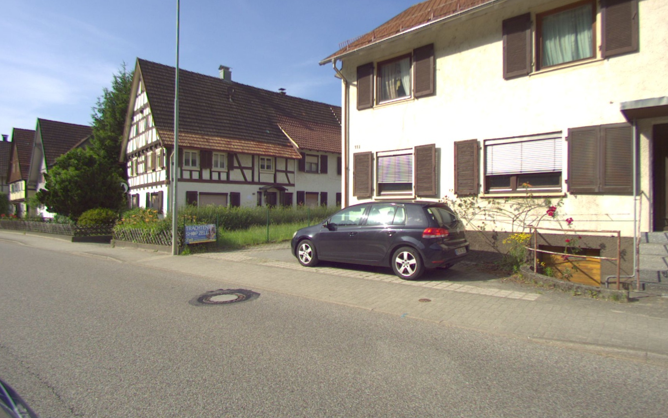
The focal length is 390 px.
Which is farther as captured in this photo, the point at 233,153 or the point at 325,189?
the point at 325,189

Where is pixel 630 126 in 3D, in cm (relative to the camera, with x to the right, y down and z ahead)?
(544, -148, 738)

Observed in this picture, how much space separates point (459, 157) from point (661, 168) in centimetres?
367

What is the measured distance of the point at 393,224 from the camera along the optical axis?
25.1 ft

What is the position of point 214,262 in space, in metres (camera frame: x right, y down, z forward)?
(-3.18, 1.37, 10.33)

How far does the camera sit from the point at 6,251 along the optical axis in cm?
1456

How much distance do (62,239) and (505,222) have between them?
1819cm

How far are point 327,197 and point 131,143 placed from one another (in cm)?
1381

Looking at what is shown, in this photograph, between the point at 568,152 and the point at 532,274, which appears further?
the point at 568,152

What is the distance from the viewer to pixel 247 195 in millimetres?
23862

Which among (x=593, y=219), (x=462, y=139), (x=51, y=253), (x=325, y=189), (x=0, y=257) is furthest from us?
(x=325, y=189)

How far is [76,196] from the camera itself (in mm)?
19174

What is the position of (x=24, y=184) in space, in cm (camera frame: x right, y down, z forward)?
(-3313, -257, 4053)

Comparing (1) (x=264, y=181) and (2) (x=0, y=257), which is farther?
(1) (x=264, y=181)

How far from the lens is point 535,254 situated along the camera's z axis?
8.47 m

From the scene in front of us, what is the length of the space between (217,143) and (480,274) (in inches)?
720

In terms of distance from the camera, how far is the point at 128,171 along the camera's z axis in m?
26.7

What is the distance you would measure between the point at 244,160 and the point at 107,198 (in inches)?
306

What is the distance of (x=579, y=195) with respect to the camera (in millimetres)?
7970

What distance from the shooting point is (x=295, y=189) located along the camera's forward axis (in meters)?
26.3

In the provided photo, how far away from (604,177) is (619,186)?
0.28 m

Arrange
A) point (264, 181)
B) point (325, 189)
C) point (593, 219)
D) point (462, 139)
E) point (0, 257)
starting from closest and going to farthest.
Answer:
point (593, 219) < point (462, 139) < point (0, 257) < point (264, 181) < point (325, 189)

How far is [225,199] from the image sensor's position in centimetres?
2301
